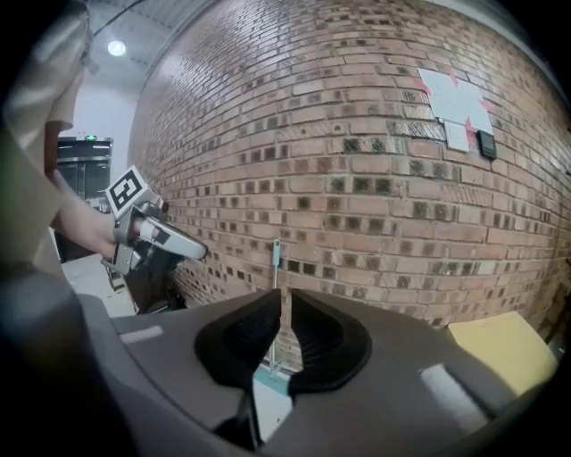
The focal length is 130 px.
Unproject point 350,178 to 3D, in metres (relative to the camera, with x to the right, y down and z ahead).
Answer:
(0.194, -0.138, 0.372)

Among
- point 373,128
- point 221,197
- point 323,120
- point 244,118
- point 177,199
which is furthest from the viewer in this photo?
point 177,199

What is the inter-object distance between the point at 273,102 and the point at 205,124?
450mm

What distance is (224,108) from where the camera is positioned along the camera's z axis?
52.2 cm

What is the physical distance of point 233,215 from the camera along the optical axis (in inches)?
23.29

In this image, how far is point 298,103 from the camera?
38.5cm

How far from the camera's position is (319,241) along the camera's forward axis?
44.5 centimetres

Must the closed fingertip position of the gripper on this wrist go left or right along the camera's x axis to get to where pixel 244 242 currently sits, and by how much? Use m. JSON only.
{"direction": "left", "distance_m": 0.179}

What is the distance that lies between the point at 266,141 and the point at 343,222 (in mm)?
406

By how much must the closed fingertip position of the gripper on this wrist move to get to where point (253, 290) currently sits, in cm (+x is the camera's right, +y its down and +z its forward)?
(-15.4, 28.1, 51.6)

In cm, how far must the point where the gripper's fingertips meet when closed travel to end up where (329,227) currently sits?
35.3

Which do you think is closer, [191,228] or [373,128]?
[373,128]

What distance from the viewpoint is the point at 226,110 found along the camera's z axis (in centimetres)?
51.9

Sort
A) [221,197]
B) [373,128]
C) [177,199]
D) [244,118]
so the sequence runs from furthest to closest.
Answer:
1. [177,199]
2. [221,197]
3. [244,118]
4. [373,128]

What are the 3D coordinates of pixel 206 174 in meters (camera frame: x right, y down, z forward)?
(-0.425, -0.263, 0.636)

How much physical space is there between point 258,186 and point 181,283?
1304mm

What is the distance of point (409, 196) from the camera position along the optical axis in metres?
0.307

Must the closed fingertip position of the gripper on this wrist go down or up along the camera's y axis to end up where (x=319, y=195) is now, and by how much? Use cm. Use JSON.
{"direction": "up", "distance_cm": 14.3}

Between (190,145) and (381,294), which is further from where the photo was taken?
(190,145)

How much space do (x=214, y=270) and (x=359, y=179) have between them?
860mm

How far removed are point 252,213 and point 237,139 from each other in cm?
33.7

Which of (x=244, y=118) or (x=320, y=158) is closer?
(x=320, y=158)

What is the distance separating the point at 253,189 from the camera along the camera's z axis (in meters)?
0.522

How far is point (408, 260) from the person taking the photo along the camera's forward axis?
0.331 m

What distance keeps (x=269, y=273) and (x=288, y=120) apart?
24.06 inches

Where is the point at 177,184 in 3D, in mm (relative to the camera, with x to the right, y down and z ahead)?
(-790, -286, 800)

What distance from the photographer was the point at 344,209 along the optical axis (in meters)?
0.395
